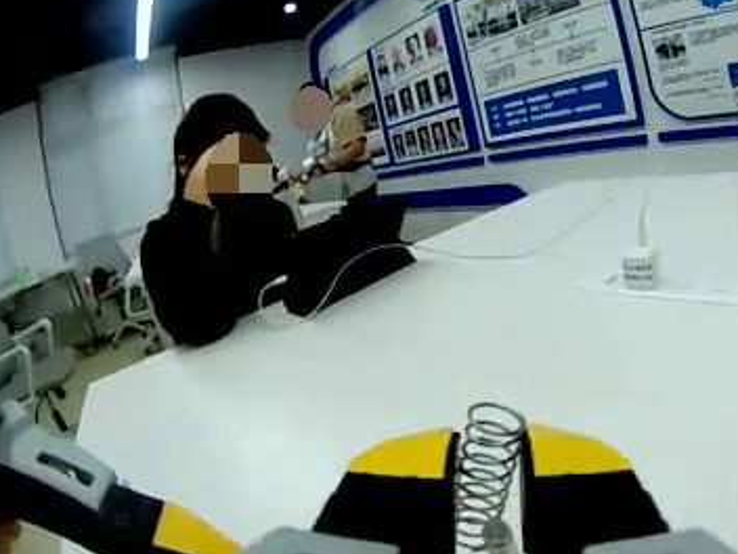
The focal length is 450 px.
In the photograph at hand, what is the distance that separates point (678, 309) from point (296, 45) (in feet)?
17.065

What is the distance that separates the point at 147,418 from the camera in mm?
438

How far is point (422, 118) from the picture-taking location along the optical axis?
10.861 ft

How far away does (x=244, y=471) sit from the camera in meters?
0.315

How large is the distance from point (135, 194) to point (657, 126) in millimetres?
4362

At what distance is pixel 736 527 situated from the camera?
12.5 cm

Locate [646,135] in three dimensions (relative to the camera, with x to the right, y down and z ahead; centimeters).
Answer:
(138.6, -71.1, 182.3)

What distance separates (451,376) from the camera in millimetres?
365

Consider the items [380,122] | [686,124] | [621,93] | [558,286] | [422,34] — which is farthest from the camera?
[380,122]

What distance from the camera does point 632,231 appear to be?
1.801 ft

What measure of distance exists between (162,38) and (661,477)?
16.718 ft

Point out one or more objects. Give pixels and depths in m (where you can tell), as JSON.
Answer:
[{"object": "seated person", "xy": [223, 250], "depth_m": 0.699}, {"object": "small coil spring", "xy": [485, 473]}]

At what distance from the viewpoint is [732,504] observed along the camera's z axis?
138 millimetres

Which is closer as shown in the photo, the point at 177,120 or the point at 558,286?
the point at 558,286

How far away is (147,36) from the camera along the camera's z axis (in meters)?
3.210

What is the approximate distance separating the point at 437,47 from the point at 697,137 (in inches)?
77.18

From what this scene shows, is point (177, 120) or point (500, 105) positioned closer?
point (500, 105)

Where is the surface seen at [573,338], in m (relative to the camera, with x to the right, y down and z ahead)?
(0.173, 0.057, 0.350)
